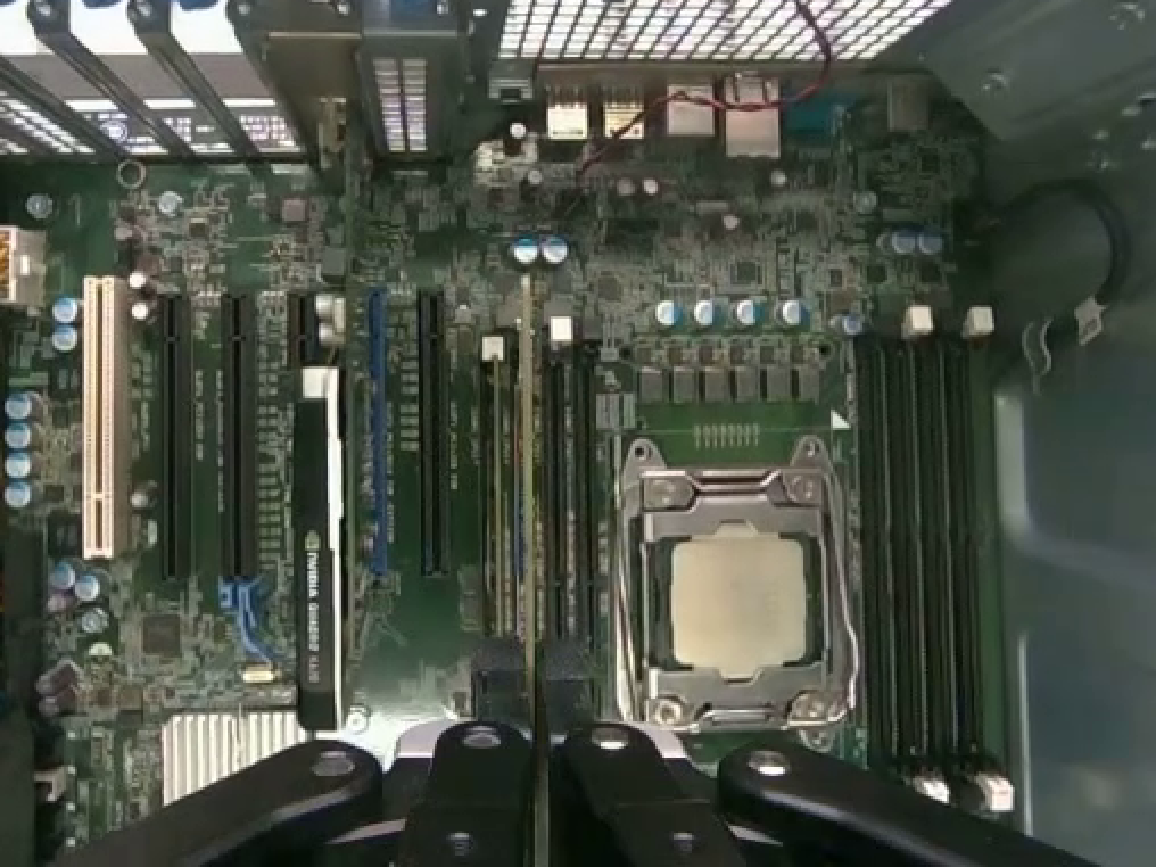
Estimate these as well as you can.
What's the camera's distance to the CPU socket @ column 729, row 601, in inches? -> 11.2
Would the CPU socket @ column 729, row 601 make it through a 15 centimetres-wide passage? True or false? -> true
